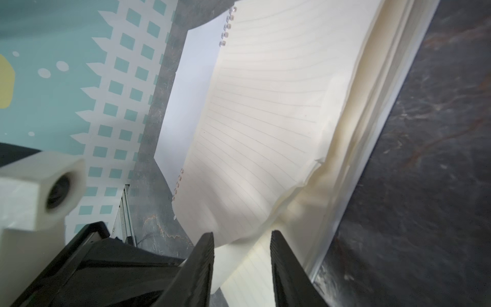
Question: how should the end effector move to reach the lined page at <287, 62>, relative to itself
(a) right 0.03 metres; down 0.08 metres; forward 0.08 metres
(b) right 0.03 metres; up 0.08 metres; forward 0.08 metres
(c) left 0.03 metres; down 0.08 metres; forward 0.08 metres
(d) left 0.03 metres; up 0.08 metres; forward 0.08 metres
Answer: b

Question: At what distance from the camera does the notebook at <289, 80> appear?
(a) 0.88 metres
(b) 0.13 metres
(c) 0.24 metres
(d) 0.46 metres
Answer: b

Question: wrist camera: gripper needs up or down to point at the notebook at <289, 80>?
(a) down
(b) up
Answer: b

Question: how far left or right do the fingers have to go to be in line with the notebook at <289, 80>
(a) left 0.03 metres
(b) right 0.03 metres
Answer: b

